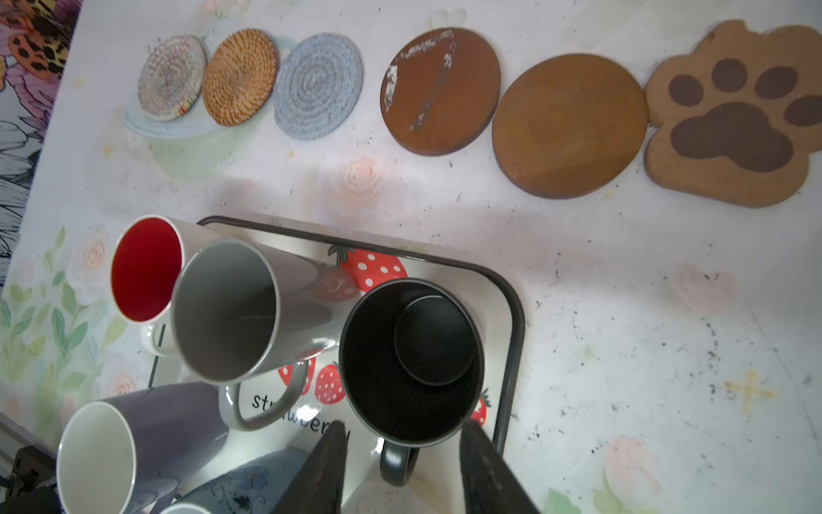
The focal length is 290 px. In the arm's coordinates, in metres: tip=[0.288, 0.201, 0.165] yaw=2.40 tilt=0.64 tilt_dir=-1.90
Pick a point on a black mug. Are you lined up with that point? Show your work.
Black mug: pixel (409, 356)
Spot straight below the gripper: (451, 359)
Offset right in the image ≈ -0.035 m
Offset up in the image ≈ 0.001 m
Image right, in the arm's axes = (cos(yaw), sin(yaw)) = (cos(2.40), sin(2.40)) = (-0.737, 0.675)
Image up, in the arm's axes = (-sin(yaw), cos(yaw)) = (-0.675, -0.737)
Move = offset right × image right + offset up × image up = -0.035 × (-0.737, 0.675) + 0.001 × (-0.675, -0.737) = (0.025, -0.024) m
Goal = tip + move = (0.288, 0.201) + (0.025, -0.024) = (0.313, 0.177) m
Length of the move = √(0.025² + (-0.024)²) = 0.035 m
Lined up (within 0.02 m)? 0.035 ≥ 0.02, so no
